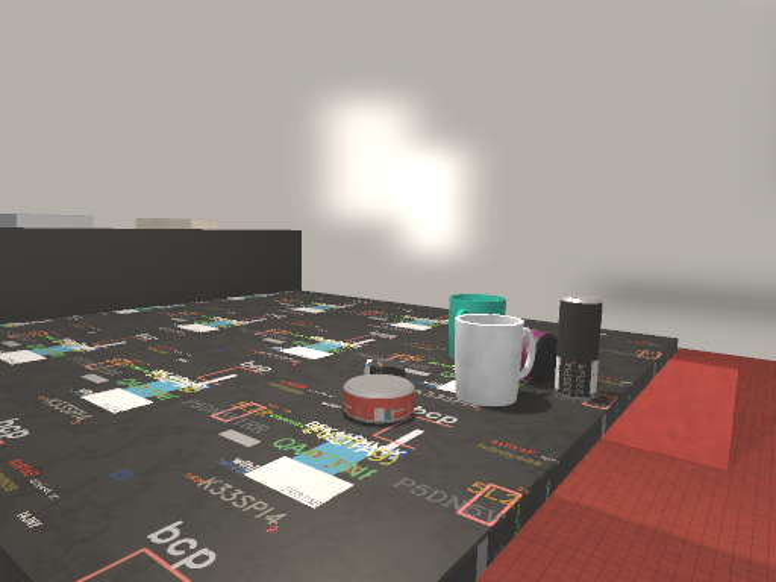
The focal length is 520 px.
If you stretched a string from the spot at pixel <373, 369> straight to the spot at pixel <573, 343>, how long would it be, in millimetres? About 282 mm
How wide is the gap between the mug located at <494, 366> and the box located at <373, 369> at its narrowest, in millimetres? About 89 mm
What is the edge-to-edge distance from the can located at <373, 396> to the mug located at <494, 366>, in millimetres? About 71 mm
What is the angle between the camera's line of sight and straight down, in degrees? About 83°
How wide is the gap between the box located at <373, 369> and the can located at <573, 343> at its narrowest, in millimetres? About 212 mm
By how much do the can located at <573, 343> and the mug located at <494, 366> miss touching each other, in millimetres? About 28 mm
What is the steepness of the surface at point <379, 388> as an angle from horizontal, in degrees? About 2°
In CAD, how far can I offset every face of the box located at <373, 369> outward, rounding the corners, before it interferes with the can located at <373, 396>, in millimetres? About 99 mm
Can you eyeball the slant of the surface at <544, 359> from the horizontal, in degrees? About 90°
